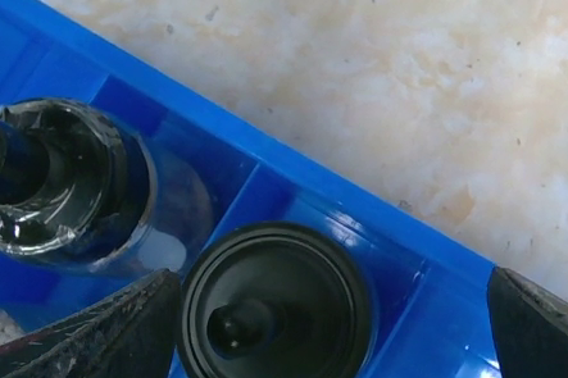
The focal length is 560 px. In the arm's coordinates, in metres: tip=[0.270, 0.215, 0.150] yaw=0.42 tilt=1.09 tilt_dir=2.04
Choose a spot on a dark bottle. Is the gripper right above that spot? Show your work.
Dark bottle: at (60, 194)
Spot straight below the gripper: (341, 285)
Gap right in the picture ≈ -0.090 m
Gap up in the picture ≈ 0.029 m
Picture right, in the arm's axes = (cos(yaw), sin(yaw)) = (cos(0.42), sin(0.42)) = (0.913, 0.408)
Picture up, in the arm's axes = (-sin(yaw), cos(yaw)) = (-0.408, 0.913)
Move = gap right · picture right + gap up · picture up = -0.090 · (0.913, 0.408) + 0.029 · (-0.408, 0.913) = (-0.094, -0.010) m
Goal = tip + move = (0.270, 0.215) + (-0.094, -0.010) = (0.176, 0.205) m
Distance to move = √((-0.094)² + (-0.010)²) = 0.095 m
Lined up (within 0.02 m)? 0.095 ≥ 0.02, so no
